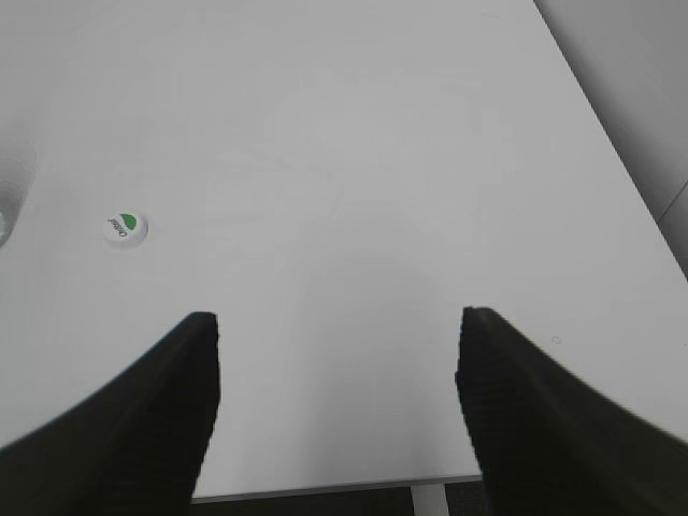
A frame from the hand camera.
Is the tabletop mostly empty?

Yes, mostly empty.

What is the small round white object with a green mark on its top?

It looks like a bottle cap.

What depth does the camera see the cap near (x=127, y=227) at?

40.8 centimeters

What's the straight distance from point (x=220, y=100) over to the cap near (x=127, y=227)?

15.9 centimeters

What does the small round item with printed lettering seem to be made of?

It seems to be made of plastic.

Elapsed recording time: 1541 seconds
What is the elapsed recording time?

1541 seconds

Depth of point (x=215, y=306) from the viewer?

37.1 centimeters

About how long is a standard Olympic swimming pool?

A standard Olympic swimming pool is 50 metres long.

